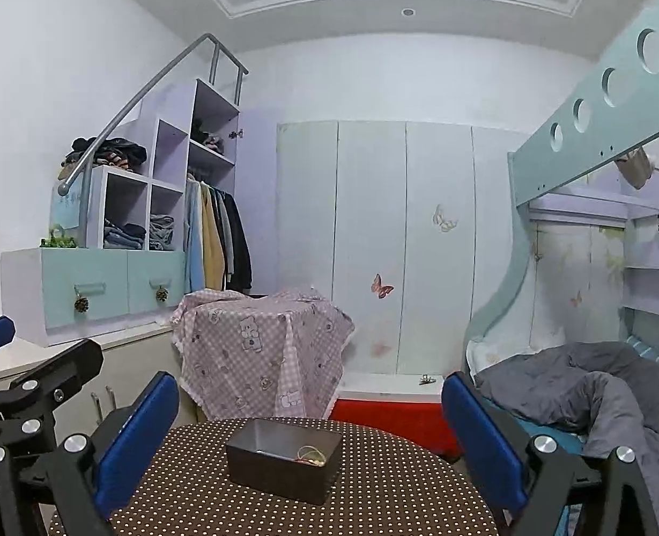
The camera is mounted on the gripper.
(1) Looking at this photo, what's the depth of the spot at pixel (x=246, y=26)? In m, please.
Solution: 1.652
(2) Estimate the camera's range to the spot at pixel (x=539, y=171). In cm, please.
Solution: 122.7
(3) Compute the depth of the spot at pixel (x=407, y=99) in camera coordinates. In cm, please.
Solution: 173.2
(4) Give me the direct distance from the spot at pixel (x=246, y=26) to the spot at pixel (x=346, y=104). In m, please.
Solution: 0.847
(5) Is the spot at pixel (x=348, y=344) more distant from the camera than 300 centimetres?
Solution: no
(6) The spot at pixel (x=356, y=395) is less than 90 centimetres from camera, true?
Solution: no
